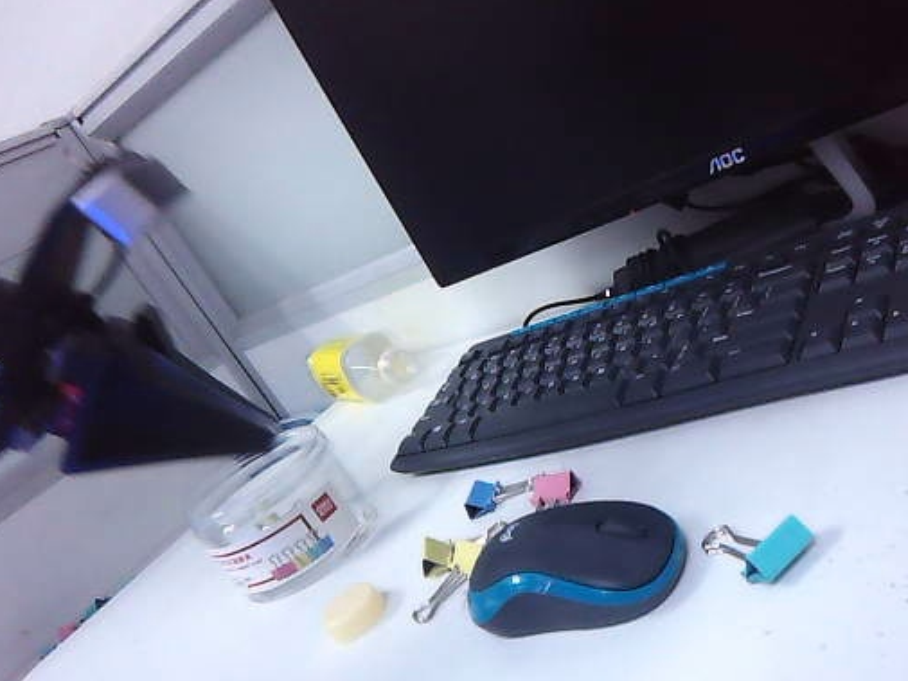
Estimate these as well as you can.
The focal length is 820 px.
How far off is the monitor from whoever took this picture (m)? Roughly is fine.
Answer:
~0.55 m
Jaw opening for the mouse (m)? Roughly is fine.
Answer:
~0.05 m
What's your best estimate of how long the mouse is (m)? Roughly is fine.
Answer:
~0.09 m
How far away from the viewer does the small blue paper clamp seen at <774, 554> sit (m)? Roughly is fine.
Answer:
~0.29 m
